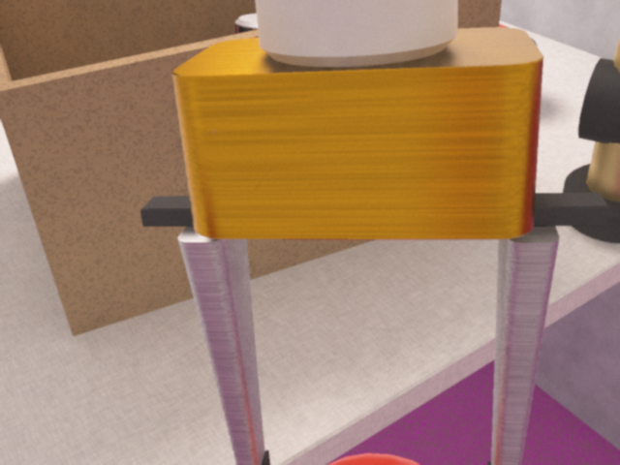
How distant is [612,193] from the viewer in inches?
26.03

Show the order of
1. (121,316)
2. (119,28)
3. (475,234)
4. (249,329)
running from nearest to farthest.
(475,234) < (249,329) < (121,316) < (119,28)

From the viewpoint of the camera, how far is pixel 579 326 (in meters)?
1.228

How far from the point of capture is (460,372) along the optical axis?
1.903 ft

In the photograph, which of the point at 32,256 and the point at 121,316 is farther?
the point at 32,256

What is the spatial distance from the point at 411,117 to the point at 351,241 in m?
0.509

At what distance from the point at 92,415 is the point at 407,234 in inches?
16.55

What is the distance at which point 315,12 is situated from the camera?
17.0cm

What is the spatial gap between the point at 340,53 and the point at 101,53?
0.671 metres

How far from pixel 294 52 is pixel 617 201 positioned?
0.562 m

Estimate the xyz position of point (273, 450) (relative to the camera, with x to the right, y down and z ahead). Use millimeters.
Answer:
(-25, 150, 507)

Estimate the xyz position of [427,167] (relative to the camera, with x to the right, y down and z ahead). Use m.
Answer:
(0.029, -0.016, 0.179)

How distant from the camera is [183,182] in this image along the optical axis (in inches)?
22.58

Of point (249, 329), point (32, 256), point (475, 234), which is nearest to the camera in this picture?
point (475, 234)

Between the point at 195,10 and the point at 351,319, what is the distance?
1.318ft

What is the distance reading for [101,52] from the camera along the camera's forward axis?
0.784 m

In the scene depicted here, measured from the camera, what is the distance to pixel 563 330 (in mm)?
1265

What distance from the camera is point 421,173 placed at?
0.589ft

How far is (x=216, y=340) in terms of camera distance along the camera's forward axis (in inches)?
8.97

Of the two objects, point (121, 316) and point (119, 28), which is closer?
point (121, 316)

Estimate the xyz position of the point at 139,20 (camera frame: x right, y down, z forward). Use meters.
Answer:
(-0.182, -0.225, 0.783)

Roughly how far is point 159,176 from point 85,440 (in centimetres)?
19.9

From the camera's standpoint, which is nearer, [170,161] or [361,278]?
[170,161]
